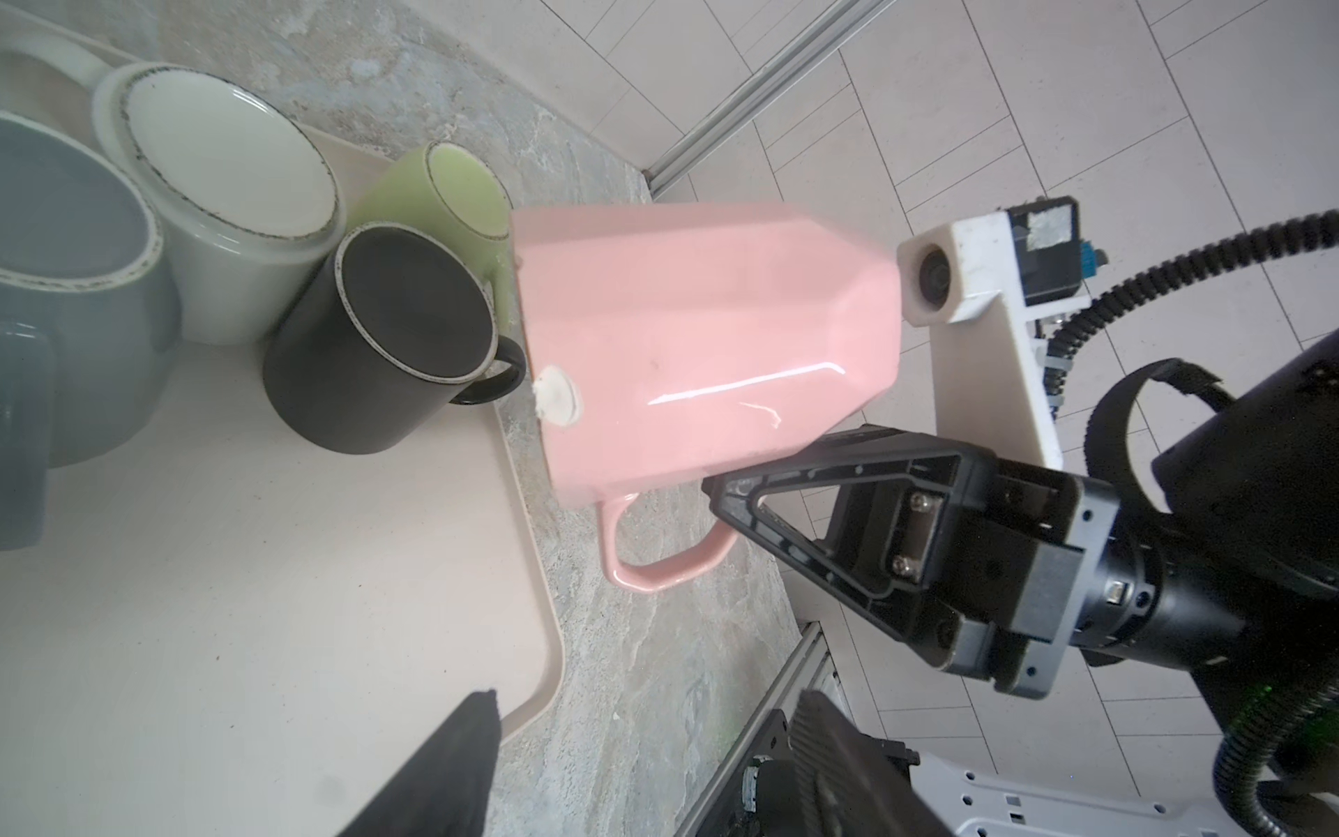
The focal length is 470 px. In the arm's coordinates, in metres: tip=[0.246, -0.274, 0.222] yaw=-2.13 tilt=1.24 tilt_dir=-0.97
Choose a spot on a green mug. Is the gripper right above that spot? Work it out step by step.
Green mug: pixel (439, 193)
Spot straight below the gripper: (277, 755)
Error right in the image: about -0.046 m, ignoring height (the point only appears right of the landing spot because of the viewpoint)
Error up in the image: about 0.230 m
Image right, in the arm's axes = (cos(yaw), sin(yaw)) = (cos(-2.13), sin(-2.13)) = (-0.531, -0.848)
Image up, in the arm's axes = (-sin(yaw), cos(yaw)) = (0.848, -0.531)
Move = error right * image right + error up * image up = -0.046 * (-0.531, -0.848) + 0.230 * (0.848, -0.531) = (0.219, -0.083) m
New position = tip + move = (0.246, -0.274) + (0.219, -0.083) = (0.465, -0.357) m
Distance to move = sqrt(0.219^2 + (-0.083)^2) = 0.234 m
Lined up (within 0.02 m)? 0.234 >= 0.02, so no
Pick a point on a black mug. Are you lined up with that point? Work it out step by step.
Black mug: pixel (388, 341)
Spot straight below the gripper: (277, 755)
Error right in the image: about -0.040 m, ignoring height (the point only appears right of the landing spot because of the viewpoint)
Error up in the image: about 0.140 m
Image right, in the arm's axes = (cos(yaw), sin(yaw)) = (cos(-2.13), sin(-2.13)) = (-0.531, -0.848)
Image up, in the arm's axes = (-sin(yaw), cos(yaw)) = (0.848, -0.531)
Move = error right * image right + error up * image up = -0.040 * (-0.531, -0.848) + 0.140 * (0.848, -0.531) = (0.140, -0.040) m
New position = tip + move = (0.246, -0.274) + (0.140, -0.040) = (0.386, -0.314) m
Distance to move = sqrt(0.140^2 + (-0.040)^2) = 0.146 m
Lined up (within 0.02 m)? 0.146 >= 0.02, so no
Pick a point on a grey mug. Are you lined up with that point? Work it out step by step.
Grey mug: pixel (91, 303)
Spot straight below the gripper: (277, 755)
Error right in the image: about -0.113 m
Error up in the image: about 0.097 m
Image right, in the arm's axes = (cos(yaw), sin(yaw)) = (cos(-2.13), sin(-2.13)) = (-0.531, -0.848)
Image up, in the arm's axes = (-sin(yaw), cos(yaw)) = (0.848, -0.531)
Move = error right * image right + error up * image up = -0.113 * (-0.531, -0.848) + 0.097 * (0.848, -0.531) = (0.142, 0.044) m
New position = tip + move = (0.246, -0.274) + (0.142, 0.044) = (0.388, -0.230) m
Distance to move = sqrt(0.142^2 + 0.044^2) = 0.149 m
Lined up (within 0.02 m)? 0.149 >= 0.02, so no
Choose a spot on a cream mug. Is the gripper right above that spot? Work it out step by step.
Cream mug: pixel (234, 178)
Spot straight below the gripper: (277, 755)
Error right in the image: about -0.110 m
Error up in the image: about 0.183 m
Image right, in the arm's axes = (cos(yaw), sin(yaw)) = (cos(-2.13), sin(-2.13)) = (-0.531, -0.848)
Image up, in the arm's axes = (-sin(yaw), cos(yaw)) = (0.848, -0.531)
Move = error right * image right + error up * image up = -0.110 * (-0.531, -0.848) + 0.183 * (0.848, -0.531) = (0.214, -0.004) m
New position = tip + move = (0.246, -0.274) + (0.214, -0.004) = (0.460, -0.278) m
Distance to move = sqrt(0.214^2 + (-0.004)^2) = 0.214 m
Lined up (within 0.02 m)? 0.214 >= 0.02, so no
